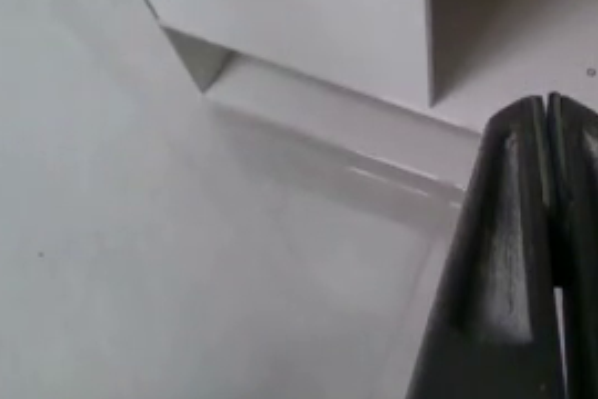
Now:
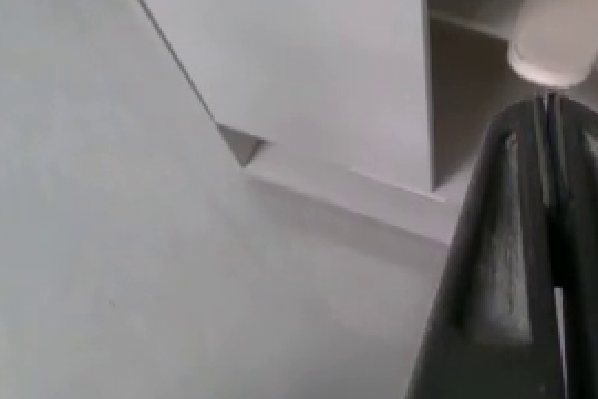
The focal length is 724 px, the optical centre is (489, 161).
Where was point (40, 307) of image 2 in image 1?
out of view
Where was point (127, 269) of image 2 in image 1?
[60, 215]
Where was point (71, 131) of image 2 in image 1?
[3, 59]
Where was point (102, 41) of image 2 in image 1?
out of view
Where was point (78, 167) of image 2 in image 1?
[9, 98]
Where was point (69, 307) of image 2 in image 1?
out of view
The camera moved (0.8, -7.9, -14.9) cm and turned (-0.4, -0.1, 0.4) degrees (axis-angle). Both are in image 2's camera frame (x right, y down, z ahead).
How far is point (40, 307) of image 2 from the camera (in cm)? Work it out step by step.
In image 1: out of view, so can't triangulate
Depth by eye ≈ 86.4 cm
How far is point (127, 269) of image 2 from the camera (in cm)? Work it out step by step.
In image 1: (60, 215)
Lens distortion: small
With the camera's turn undone = (60, 215) rotated by (0.4, 0.1, -0.4) degrees = (62, 213)
Disparity in x = 62 - 127 = -65 px
Pixels from centre = 62 - 489 = -427 px
Depth = (focal length · move right - pixels from centre · move ahead) / disparity = (724 · 0.8 - (-427) · (-14.9)) / (-65) = (579.2 - 6362.3) / (-65) = -5783.1 / (-65) = 89.0 cm
